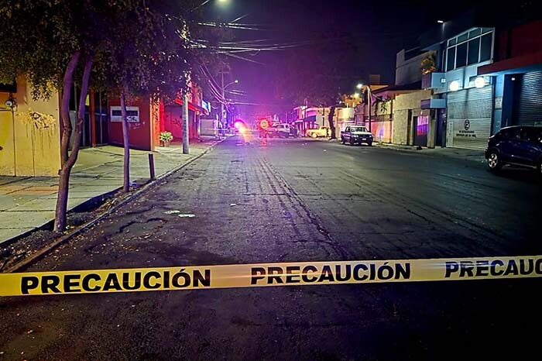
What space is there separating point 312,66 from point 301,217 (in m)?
55.9

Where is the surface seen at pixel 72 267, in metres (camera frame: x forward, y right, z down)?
(5.91, -2.53, 1.11)

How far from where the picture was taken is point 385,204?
1051cm

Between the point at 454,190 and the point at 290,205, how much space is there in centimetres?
531

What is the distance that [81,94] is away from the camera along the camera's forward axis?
7.88 m

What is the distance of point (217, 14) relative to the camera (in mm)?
17453

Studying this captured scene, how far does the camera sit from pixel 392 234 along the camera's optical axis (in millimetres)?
7539

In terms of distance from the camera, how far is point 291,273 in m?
4.69

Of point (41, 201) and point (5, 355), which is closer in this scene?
point (5, 355)

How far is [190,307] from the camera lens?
457cm

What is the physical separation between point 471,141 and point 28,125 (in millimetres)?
26660

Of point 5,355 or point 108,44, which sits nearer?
point 5,355

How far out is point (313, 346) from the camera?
12.3 feet

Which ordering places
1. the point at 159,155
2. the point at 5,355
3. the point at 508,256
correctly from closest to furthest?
the point at 5,355, the point at 508,256, the point at 159,155

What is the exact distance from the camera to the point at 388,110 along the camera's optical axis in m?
46.9

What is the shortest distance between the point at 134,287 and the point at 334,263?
2090mm

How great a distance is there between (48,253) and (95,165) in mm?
13902

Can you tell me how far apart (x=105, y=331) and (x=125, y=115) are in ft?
31.4

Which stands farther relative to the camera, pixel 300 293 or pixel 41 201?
pixel 41 201

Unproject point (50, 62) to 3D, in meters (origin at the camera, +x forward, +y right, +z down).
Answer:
(7.57, -3.60, -1.93)

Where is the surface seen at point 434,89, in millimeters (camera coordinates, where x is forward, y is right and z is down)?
(35812, 12639, -7021)

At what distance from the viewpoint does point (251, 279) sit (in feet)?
14.3

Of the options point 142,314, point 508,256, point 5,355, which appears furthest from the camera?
point 508,256
